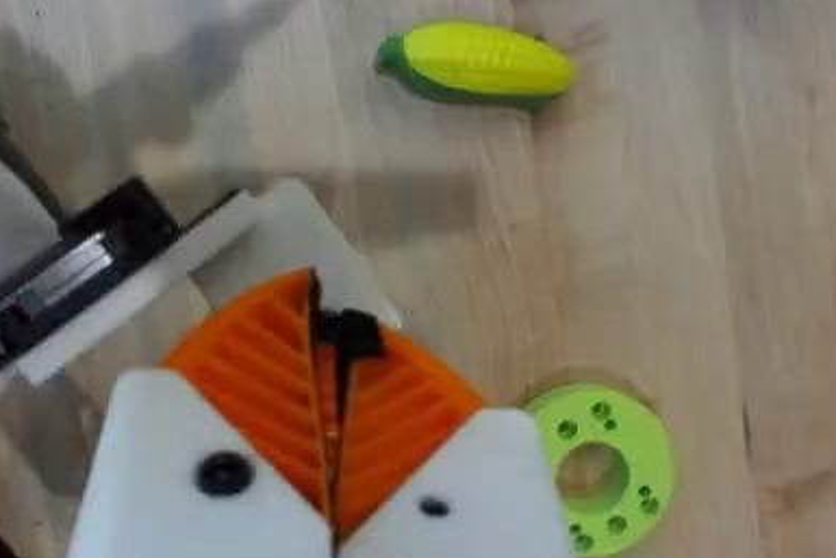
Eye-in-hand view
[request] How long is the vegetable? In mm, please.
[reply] 93
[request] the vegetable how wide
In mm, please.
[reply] 36
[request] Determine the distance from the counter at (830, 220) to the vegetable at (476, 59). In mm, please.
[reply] 214
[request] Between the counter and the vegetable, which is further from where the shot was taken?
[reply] counter
